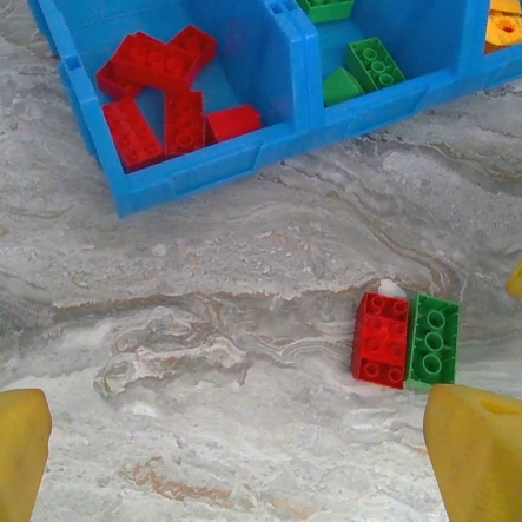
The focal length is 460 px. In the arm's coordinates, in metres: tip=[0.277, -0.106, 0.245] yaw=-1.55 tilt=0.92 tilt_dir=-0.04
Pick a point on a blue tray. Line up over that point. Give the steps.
Blue tray: pixel (425, 4)
Going straight down, the gripper lands at: (207, 456)
Offset right in the image ≈ 0.166 m
Offset up in the image ≈ 0.329 m
Image right, in the arm's axes = (cos(yaw), sin(yaw)) = (cos(-1.55), sin(-1.55)) = (0.021, -1.000)
Image up, in the arm's axes = (-sin(yaw), cos(yaw)) = (1.000, 0.021)
Move = offset right × image right + offset up × image up = 0.166 × (0.021, -1.000) + 0.329 × (1.000, 0.021) = (0.332, -0.159) m
Target = tip + move = (0.277, -0.106) + (0.332, -0.159) = (0.609, -0.265) m
Distance to move = √(0.332² + (-0.159)²) = 0.368 m
Already lined up (within 0.02 m)? 0.368 ≥ 0.02, so no
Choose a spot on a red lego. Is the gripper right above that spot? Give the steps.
Red lego: pixel (184, 108)
Going straight down, the gripper lands at: (207, 456)
Offset right in the image ≈ -0.027 m
Offset up in the image ≈ 0.261 m
Image right, in the arm's axes = (cos(yaw), sin(yaw)) = (cos(-1.55), sin(-1.55)) = (0.021, -1.000)
Image up, in the arm's axes = (-sin(yaw), cos(yaw)) = (1.000, 0.021)
Move = offset right × image right + offset up × image up = -0.027 × (0.021, -1.000) + 0.261 × (1.000, 0.021) = (0.260, 0.032) m
Target = tip + move = (0.277, -0.106) + (0.260, 0.032) = (0.537, -0.074) m
Distance to move = √(0.260² + 0.032²) = 0.262 m
Lined up (within 0.02 m)? 0.262 ≥ 0.02, so no
